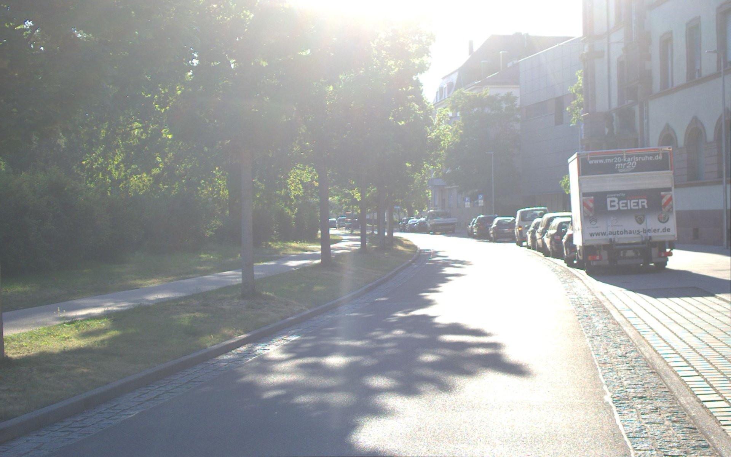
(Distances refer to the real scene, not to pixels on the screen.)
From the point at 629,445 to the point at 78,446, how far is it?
12.3ft

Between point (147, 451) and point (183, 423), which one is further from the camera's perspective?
point (183, 423)

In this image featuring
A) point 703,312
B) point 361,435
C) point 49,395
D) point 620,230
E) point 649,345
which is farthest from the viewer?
point 620,230

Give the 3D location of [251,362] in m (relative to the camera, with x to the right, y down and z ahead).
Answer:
(-1.25, 1.54, 14.59)

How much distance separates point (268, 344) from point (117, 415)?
630cm

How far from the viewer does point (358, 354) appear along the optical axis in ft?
48.7

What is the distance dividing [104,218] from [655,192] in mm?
13542

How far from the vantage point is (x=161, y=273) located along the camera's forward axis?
107 ft

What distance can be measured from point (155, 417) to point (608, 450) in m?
3.76

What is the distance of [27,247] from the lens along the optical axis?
27.5 metres

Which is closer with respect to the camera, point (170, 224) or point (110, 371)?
point (110, 371)

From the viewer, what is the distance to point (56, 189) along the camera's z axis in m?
31.2

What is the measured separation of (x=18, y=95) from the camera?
11049 millimetres

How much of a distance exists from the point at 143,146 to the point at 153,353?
157 ft

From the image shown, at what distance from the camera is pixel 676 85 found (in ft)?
191

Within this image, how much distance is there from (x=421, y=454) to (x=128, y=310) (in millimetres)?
12964

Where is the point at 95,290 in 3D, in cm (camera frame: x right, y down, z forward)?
(-541, 133, 2639)

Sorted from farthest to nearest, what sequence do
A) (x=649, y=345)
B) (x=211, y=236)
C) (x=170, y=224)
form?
(x=211, y=236), (x=170, y=224), (x=649, y=345)

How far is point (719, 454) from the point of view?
8448mm

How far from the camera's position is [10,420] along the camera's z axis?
9.76 metres

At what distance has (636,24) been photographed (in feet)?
204

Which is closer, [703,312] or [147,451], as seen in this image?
[147,451]

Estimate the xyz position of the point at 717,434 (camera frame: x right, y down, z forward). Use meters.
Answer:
(2.46, 1.45, 9.04)
